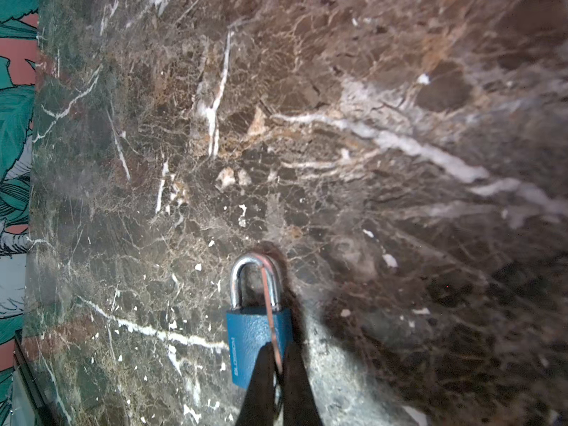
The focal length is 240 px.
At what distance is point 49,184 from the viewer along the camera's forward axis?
34.7 cm

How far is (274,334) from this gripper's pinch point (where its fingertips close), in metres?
0.015

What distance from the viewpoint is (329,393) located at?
0.350ft

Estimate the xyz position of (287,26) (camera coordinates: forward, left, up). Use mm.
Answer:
(126, -1, 90)

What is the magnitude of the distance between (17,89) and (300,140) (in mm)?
605

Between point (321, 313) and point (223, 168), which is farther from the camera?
point (223, 168)

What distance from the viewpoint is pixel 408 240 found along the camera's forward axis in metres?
0.093

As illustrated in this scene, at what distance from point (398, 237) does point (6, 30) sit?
2.237 ft

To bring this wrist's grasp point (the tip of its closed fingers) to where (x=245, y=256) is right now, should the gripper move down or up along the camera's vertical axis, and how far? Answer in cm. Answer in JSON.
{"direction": "up", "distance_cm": 3.1}

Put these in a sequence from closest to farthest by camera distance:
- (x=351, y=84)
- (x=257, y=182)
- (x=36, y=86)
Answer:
1. (x=351, y=84)
2. (x=257, y=182)
3. (x=36, y=86)

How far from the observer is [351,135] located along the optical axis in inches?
4.17

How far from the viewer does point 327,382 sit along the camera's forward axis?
0.352ft

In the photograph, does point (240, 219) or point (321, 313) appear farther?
point (240, 219)

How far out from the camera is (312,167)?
0.378 feet

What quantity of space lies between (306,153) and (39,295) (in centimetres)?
49.9

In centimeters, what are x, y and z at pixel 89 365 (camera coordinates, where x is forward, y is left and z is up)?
(25.4, 21.8, -15.9)

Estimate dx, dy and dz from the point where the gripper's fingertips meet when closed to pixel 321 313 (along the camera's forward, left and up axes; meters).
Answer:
(0.018, -0.021, 0.009)

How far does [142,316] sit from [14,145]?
0.486 metres

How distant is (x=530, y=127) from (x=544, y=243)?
0.109 ft

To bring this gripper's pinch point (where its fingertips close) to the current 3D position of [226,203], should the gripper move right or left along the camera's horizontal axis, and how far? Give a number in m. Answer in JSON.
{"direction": "left", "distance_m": 0.031}

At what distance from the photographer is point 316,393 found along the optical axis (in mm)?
110

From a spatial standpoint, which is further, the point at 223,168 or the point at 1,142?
the point at 1,142

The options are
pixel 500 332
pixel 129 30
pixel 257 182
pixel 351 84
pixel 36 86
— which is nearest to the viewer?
pixel 500 332

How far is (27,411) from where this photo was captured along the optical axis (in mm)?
379

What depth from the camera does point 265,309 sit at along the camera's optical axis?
11.9cm

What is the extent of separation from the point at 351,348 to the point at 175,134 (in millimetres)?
172

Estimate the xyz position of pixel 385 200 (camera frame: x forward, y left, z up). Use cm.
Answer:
(9.8, -4.1, 0.4)
